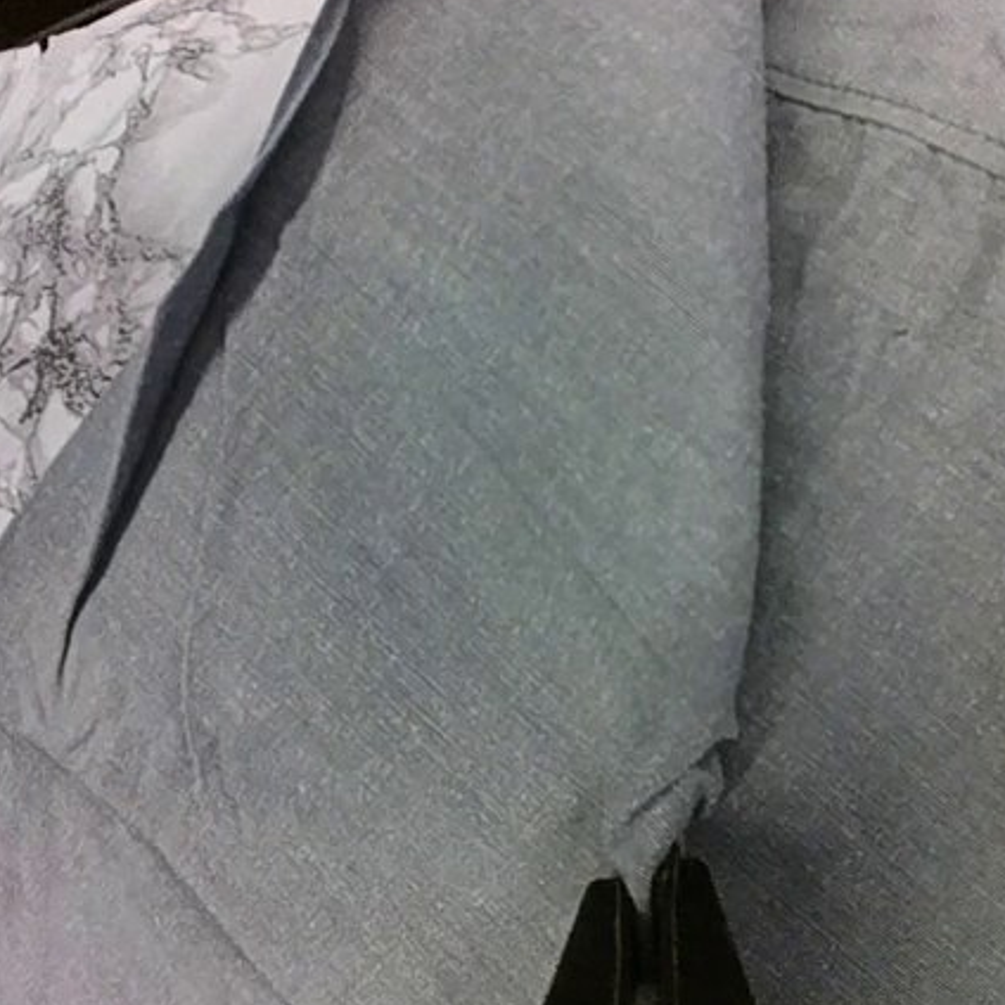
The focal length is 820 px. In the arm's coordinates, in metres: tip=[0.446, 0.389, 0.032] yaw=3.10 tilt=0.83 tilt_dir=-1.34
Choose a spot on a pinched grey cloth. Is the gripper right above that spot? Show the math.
Pinched grey cloth: at (788, 392)
Going straight down, the gripper lands at: (644, 901)
Gap right in the picture ≈ 0.024 m
Gap up in the picture ≈ 0.073 m
Picture right, in the arm's axes = (cos(yaw), sin(yaw)) = (cos(3.10), sin(3.10)) = (-0.999, 0.042)
Picture up, in the arm's axes = (-sin(yaw), cos(yaw)) = (-0.042, -0.999)
Move = gap right × picture right + gap up × picture up = 0.024 × (-0.999, 0.042) + 0.073 × (-0.042, -0.999) = (-0.027, -0.072) m
New position = tip + move = (0.446, 0.389) + (-0.027, -0.072) = (0.419, 0.317) m
Length of the move = √((-0.027)² + (-0.072)²) = 0.077 m
Lined up (within 0.02 m)? 0.077 ≥ 0.02, so no
